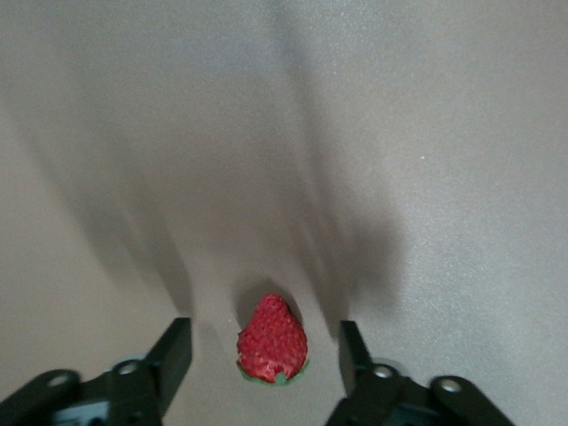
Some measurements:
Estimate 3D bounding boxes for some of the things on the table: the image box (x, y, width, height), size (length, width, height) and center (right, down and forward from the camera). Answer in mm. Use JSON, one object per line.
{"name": "red strawberry", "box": [237, 294, 70, 89], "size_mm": [29, 29, 20], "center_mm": [-3, 55, 148]}

